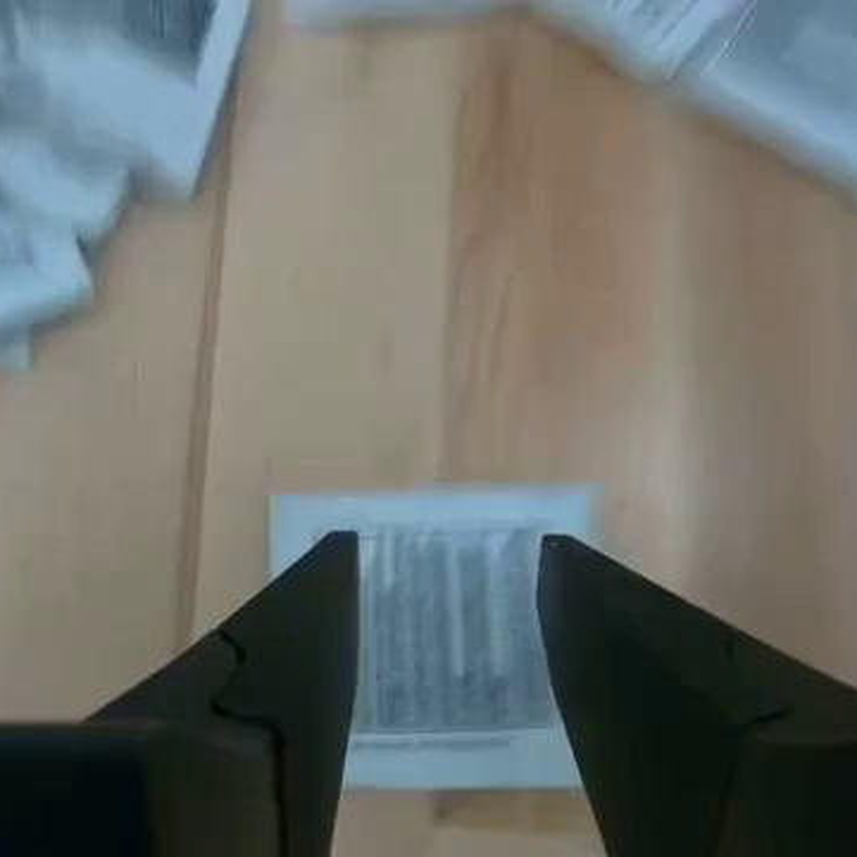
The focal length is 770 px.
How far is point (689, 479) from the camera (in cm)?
13.7
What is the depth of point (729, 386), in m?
0.140
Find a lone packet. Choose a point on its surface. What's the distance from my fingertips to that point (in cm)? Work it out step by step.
Where the fingertips would meet: pixel (452, 564), depth ≈ 10.9 cm
Lone packet: pixel (453, 624), depth ≈ 13.4 cm
Forward = object depth − fingertip depth = 13.4 − 10.9 = 2.5 cm
Right of the fingertips ≈ 0.3 cm
Down from the fingertips ≈ 1.5 cm
Total distance = √(forward² + right² + down²) = √(2.5² + 0.3² + 1.5²) = 2.9 cm
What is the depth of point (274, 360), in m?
0.144
